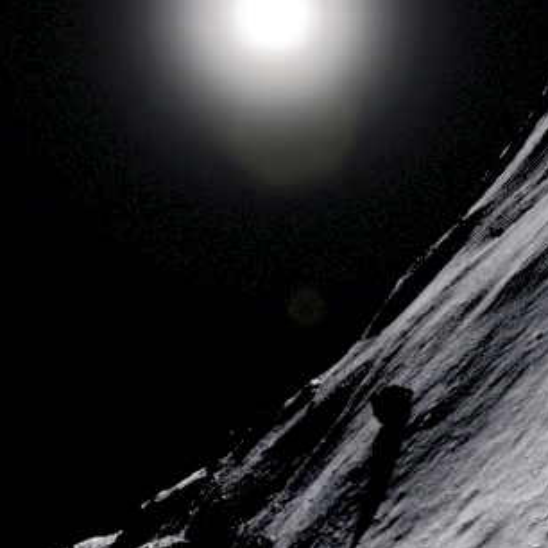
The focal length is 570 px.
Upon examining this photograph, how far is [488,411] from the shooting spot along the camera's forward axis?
11.9 meters

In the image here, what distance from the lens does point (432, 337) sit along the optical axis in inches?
990

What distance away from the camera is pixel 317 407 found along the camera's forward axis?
150 ft

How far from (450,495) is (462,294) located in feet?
60.4

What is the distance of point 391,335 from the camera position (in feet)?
141

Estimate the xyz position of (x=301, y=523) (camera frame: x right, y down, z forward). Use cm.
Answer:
(111, 982, 2108)

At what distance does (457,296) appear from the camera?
2832 centimetres

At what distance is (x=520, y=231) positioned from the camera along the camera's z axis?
2948cm

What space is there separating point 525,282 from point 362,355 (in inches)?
1320

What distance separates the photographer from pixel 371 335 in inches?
2356

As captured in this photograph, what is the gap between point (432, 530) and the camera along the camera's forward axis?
9173 mm

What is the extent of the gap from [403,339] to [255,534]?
14339 millimetres

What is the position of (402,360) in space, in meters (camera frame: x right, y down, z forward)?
(6.47, 4.42, 27.96)

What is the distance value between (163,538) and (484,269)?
122ft

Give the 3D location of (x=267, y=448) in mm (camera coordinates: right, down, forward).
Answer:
(-454, 15213, 47817)

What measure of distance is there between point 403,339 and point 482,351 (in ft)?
54.4

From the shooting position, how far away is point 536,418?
29.6ft
